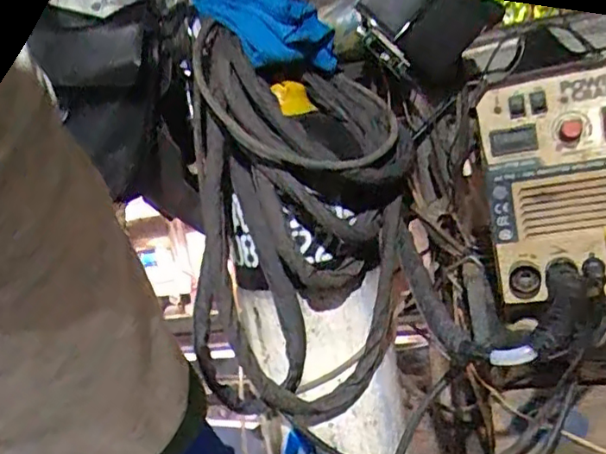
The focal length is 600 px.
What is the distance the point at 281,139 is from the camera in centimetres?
67.4

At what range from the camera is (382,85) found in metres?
0.866

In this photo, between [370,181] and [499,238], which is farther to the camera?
[370,181]

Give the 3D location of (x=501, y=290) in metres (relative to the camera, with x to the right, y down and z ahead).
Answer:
(0.220, 0.070, 0.671)

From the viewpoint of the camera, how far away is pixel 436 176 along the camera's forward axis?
2.842 feet

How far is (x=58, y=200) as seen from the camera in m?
0.247

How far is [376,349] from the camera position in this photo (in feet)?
2.698

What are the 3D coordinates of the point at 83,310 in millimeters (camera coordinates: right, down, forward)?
(-87, 33, 239)

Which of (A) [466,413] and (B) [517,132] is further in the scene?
(A) [466,413]

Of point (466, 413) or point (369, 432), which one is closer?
point (369, 432)

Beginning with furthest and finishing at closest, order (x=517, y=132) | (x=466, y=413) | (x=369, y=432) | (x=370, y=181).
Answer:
(x=466, y=413) → (x=369, y=432) → (x=370, y=181) → (x=517, y=132)

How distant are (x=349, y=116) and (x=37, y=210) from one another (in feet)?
1.903

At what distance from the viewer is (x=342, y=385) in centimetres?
80.3

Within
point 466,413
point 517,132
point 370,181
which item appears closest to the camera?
point 517,132

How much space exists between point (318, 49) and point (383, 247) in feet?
0.877

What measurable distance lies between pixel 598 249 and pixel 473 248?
213 millimetres

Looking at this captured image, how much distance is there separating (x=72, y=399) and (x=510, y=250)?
0.512 meters

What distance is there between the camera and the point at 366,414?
2.680 ft

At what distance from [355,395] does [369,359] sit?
0.052m

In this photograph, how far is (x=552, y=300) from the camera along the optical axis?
649mm

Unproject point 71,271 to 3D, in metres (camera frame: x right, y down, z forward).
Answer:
(-0.093, 0.018, 0.241)

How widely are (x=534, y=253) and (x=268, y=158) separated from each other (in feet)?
0.975

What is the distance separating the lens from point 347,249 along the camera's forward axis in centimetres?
77.5
